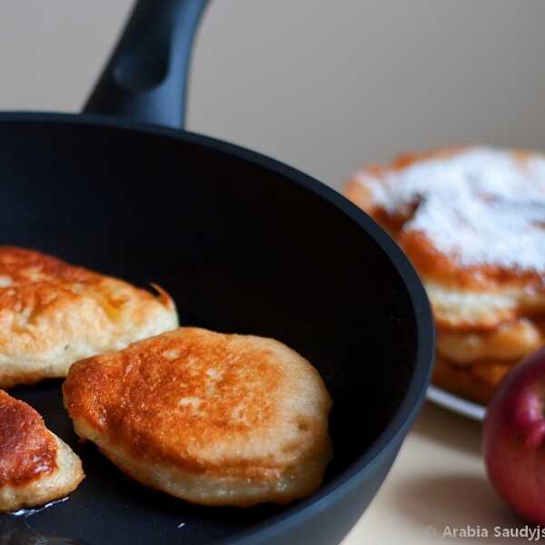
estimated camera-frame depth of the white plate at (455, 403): 70.4 cm
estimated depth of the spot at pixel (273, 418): 52.9 cm
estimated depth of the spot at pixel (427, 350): 53.4 cm
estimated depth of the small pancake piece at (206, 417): 53.2 cm
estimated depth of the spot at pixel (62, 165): 64.9 cm
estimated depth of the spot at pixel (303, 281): 61.4 cm
